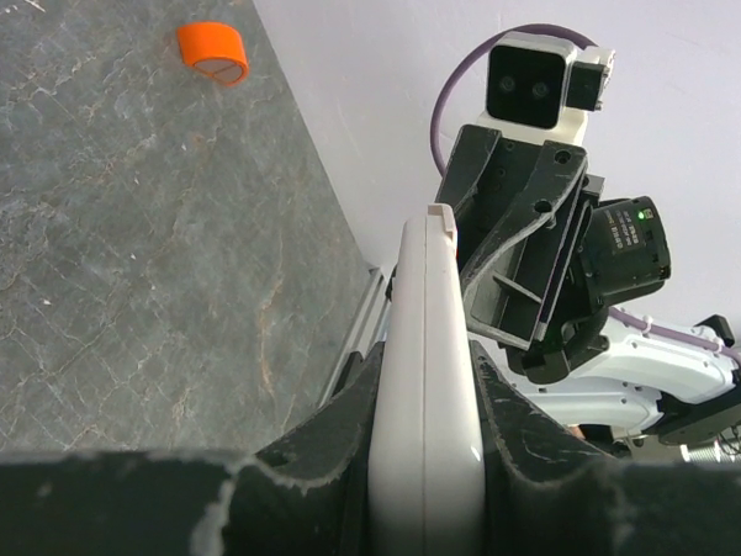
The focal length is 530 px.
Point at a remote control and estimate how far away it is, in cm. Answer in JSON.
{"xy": [427, 345], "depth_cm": 9.9}
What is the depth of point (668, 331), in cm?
46.5
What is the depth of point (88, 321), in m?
0.300
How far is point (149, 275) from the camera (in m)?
0.355
